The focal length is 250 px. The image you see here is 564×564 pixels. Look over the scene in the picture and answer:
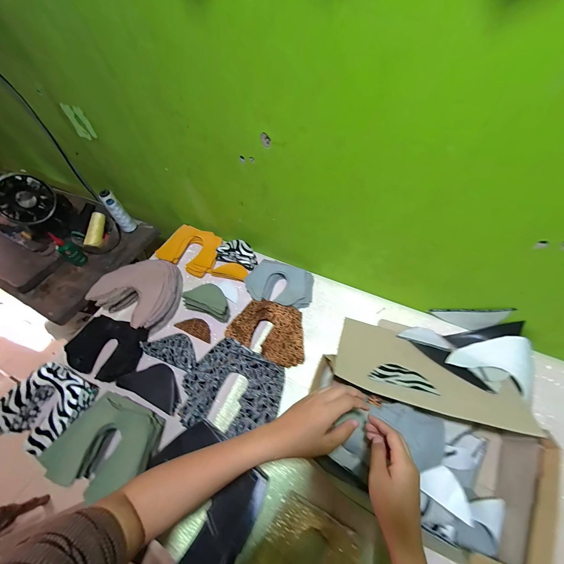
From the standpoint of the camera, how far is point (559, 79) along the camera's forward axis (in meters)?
0.25

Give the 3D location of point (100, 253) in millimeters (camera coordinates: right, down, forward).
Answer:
(-562, -87, 771)

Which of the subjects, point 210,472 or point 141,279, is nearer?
point 210,472

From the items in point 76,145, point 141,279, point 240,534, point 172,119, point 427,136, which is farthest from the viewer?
point 76,145

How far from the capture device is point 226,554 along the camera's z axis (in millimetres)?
376

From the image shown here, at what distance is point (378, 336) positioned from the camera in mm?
564

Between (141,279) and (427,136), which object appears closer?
(427,136)

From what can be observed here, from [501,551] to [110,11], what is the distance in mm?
989

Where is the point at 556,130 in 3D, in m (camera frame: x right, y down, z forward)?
(0.303, -0.167, 0.275)

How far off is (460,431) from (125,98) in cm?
94.2

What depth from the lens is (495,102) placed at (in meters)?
0.28

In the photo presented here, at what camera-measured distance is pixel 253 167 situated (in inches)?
19.84

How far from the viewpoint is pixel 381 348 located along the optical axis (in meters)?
0.53

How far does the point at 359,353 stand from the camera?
517 millimetres

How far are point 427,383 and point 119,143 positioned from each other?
94.6cm

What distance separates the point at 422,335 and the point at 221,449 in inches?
18.38

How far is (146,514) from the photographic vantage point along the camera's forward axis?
0.29m

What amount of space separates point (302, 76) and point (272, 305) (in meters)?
0.42

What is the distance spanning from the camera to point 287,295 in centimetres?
62.4

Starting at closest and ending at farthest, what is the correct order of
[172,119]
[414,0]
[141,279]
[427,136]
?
1. [414,0]
2. [427,136]
3. [172,119]
4. [141,279]

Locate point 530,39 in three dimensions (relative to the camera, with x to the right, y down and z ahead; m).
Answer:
(0.238, -0.232, 0.239)

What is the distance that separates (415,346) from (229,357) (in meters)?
0.40

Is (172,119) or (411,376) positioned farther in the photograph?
(172,119)
